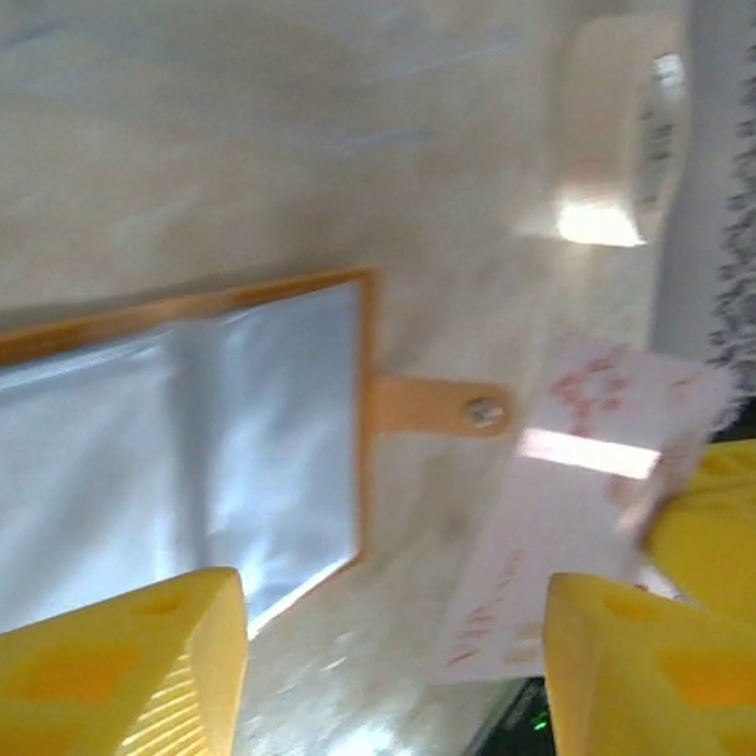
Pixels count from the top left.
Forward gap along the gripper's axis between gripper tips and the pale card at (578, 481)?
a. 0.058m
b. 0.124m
a

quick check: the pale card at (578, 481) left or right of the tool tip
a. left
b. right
b

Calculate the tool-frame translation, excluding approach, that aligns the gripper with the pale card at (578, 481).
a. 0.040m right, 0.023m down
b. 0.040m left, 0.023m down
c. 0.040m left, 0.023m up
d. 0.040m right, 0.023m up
a

